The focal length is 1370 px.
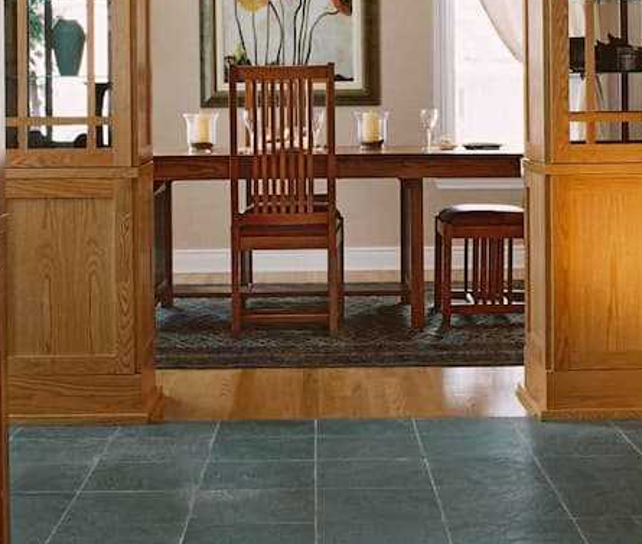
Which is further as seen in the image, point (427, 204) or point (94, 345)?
point (427, 204)

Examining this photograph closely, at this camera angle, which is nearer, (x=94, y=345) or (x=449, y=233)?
(x=94, y=345)

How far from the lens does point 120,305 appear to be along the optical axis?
182 inches

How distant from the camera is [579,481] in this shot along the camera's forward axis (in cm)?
390

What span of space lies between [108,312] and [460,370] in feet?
5.04

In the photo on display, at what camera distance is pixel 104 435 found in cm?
452

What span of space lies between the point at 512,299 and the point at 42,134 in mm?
2963

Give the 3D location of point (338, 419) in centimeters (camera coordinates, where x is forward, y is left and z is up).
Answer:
(468, -6, -50)

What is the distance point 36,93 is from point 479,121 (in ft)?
13.6

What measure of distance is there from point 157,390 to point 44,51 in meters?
1.30

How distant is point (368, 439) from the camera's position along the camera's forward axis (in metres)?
4.41

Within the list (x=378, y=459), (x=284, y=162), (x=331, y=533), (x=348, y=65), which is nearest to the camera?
(x=331, y=533)

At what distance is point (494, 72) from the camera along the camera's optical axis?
8217 millimetres

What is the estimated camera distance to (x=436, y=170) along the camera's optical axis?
6.42m

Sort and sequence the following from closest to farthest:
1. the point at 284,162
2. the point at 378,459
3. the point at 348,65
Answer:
the point at 378,459
the point at 284,162
the point at 348,65

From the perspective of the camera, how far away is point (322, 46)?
8131mm

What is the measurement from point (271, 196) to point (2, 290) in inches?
140

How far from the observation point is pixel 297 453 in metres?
4.24

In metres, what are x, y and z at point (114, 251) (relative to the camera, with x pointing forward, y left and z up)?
(4.59, 0.69, 0.07)

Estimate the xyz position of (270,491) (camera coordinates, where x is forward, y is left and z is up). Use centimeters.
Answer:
(384, 14, -60)

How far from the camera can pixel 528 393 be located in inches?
192

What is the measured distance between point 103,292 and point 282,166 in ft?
5.84

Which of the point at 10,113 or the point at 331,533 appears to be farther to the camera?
the point at 10,113
